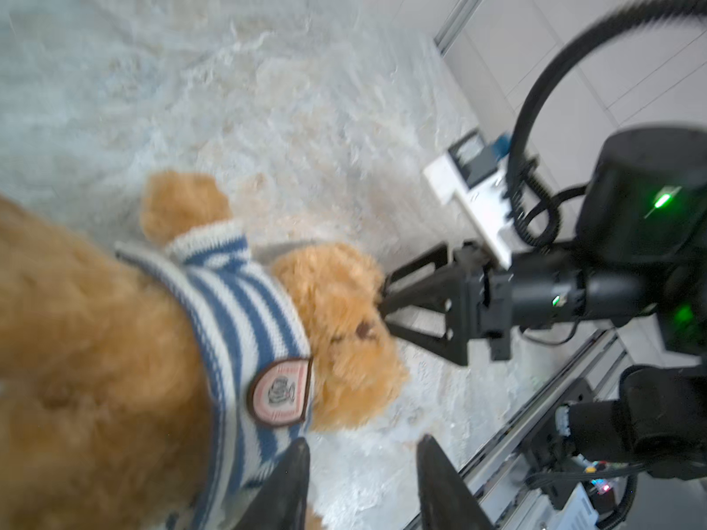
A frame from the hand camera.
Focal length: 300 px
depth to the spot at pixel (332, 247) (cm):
23.9
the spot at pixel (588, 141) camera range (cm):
57.0
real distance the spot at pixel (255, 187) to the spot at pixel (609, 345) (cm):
65.6
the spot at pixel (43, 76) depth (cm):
24.7
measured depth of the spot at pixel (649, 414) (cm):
27.0
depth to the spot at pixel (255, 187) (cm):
29.9
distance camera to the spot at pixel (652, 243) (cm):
16.6
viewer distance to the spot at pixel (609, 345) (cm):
53.2
